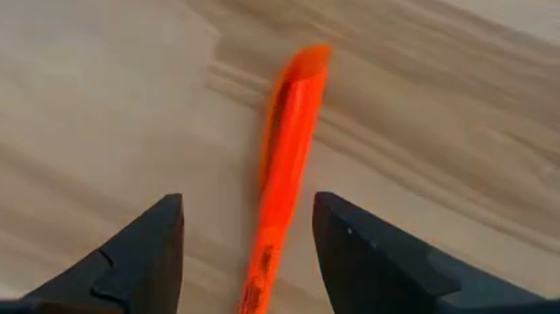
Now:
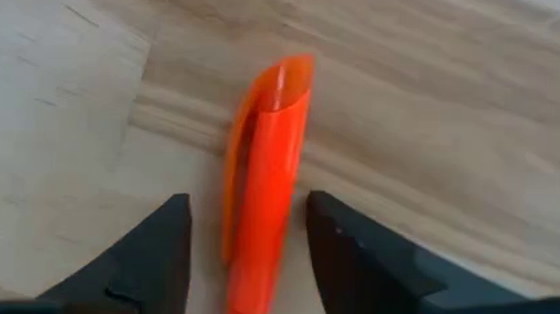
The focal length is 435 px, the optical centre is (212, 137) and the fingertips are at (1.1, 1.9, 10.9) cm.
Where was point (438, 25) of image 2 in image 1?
[423, 33]
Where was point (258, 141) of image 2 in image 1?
[285, 113]
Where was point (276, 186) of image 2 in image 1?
[296, 146]
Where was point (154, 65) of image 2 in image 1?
[222, 49]
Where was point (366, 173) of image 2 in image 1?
[367, 134]
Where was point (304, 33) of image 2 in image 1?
[328, 33]
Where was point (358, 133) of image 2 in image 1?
[362, 105]
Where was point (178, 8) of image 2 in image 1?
[242, 11]
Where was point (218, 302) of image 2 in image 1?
[250, 220]
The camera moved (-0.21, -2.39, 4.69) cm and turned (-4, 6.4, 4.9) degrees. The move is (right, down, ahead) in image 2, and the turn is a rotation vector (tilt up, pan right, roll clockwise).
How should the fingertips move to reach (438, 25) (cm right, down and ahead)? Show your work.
Same point in image 1: (423, 33)
Lens distortion: small
Corrected for the turn = (423, 33) rotated by (4, -6.4, -4.9) degrees = (359, -10)
Shift in x = 359 - 438 = -79 px
Pixels from centre = 359 - 212 = 147 px
Depth = (focal length * move right - pixels from centre * move ahead) / shift = (435 * (-0.21) - 147 * 4.69) / (-79) = (-91.35 - 689.43) / (-79) = -780.78 / (-79) = 9.9 cm
Right of the camera = (x - centre x) * depth / focal length = (438 - 212) * 9.9 / 435 = 5.1 cm
Down from the camera = (y - centre y) * depth / focal length = (25 - 137) * 9.9 / 435 = -2.5 cm
From the fingertips = (right, down, depth) - fingertips = (5.1, -2.5, 9.9) - (1.1, 1.9, 10.9) = (4.0, -4.4, -1.0) cm
Between the fingers? no
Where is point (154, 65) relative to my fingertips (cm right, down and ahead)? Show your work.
Same point in image 1: (222, 49)
Lens distortion: small
Corrected for the turn = (222, 49) rotated by (4, -6.4, -4.9) degrees = (164, 18)
Shift in y = 18 - 65 = -47 px
Pixels from centre = 18 - 137 = -119 px
Depth = (focal length * move down - pixels from centre * move ahead) / shift = (435 * (-2.39) - (-119) * 4.69) / (-47) = (-1039.65 - (-558.11)) / (-47) = -481.54 / (-47) = 10.2 cm
Right of the camera = (x - centre x) * depth / focal length = (154 - 212) * 10.2 / 435 = -1.4 cm
Down from the camera = (y - centre y) * depth / focal length = (65 - 137) * 10.2 / 435 = -1.7 cm
From the fingertips = (right, down, depth) - fingertips = (-1.4, -1.7, 10.2) - (1.1, 1.9, 10.9) = (-2.5, -3.6, -0.7) cm
Between the fingers? no
